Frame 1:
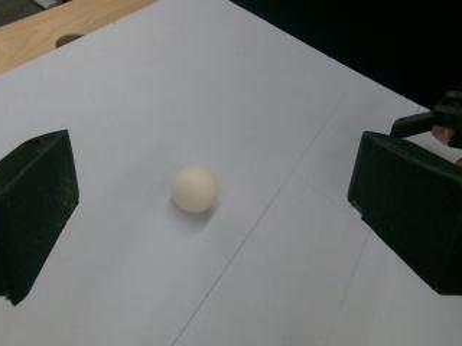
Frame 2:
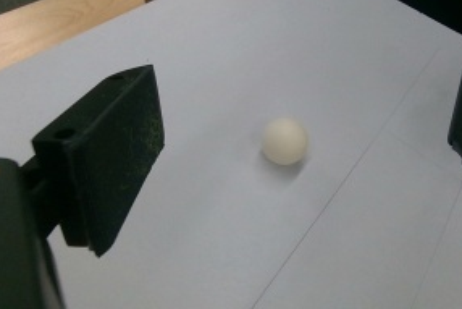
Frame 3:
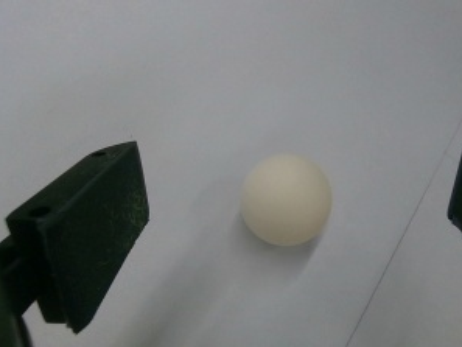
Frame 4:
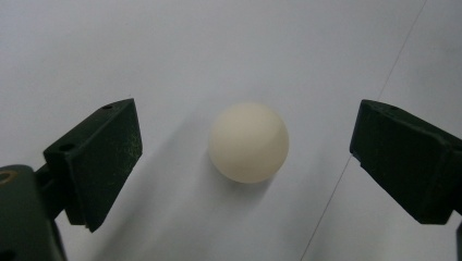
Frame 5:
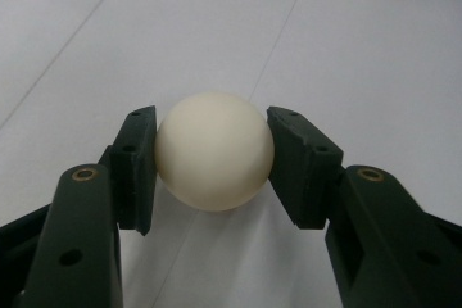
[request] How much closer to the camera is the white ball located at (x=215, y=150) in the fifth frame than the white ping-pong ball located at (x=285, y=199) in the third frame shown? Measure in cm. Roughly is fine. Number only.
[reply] 6
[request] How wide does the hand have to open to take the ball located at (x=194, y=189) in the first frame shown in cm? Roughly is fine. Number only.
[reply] 4
